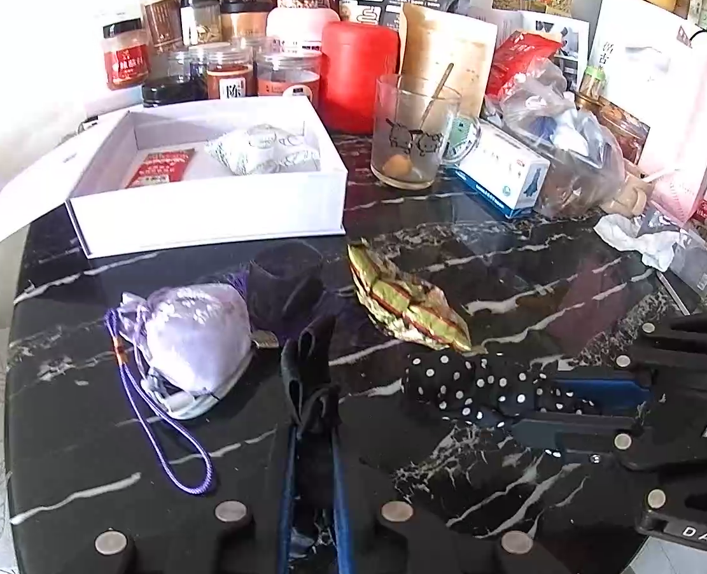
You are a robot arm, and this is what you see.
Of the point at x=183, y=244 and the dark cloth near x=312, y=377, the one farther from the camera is the point at x=183, y=244.
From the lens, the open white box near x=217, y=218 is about 29.7 centimetres away.
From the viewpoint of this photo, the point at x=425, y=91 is 40.0 centimetres away.
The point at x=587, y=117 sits 36.0 centimetres from the camera.
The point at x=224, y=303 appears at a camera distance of 20.8 centimetres.
